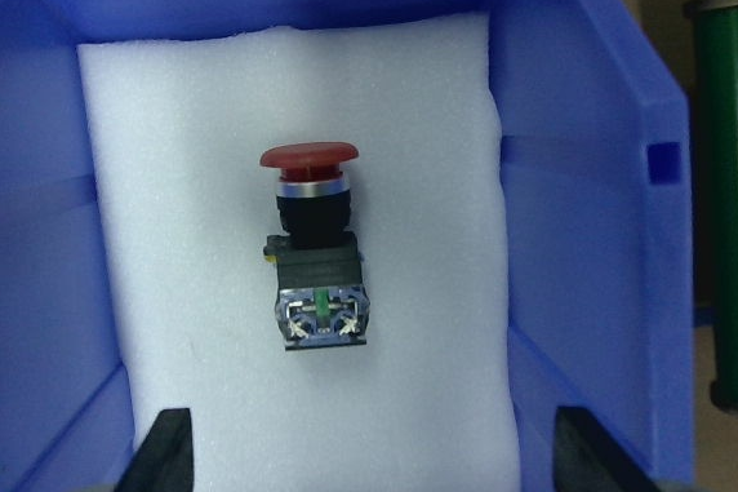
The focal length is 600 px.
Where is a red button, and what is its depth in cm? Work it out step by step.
Pixel: (307, 160)
Edges: (262, 166), (353, 158)
Apparent span = √((353 − 262)² + (166 − 158)²) = 91 px
True span ≈ 3.5 cm
Depth = focal length × true span / apparent span = 600 × 3.5 / 91 = 23.1 cm
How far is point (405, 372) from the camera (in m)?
0.272
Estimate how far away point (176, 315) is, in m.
0.267
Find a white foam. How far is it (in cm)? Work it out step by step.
Pixel: (399, 422)
Edges: (114, 289), (506, 262)
Apparent span = √((506 − 114)² + (289 − 262)²) = 393 px
True span ≈ 17.4 cm
Depth = focal length × true span / apparent span = 600 × 17.4 / 393 = 26.6 cm
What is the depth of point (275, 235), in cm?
25.0
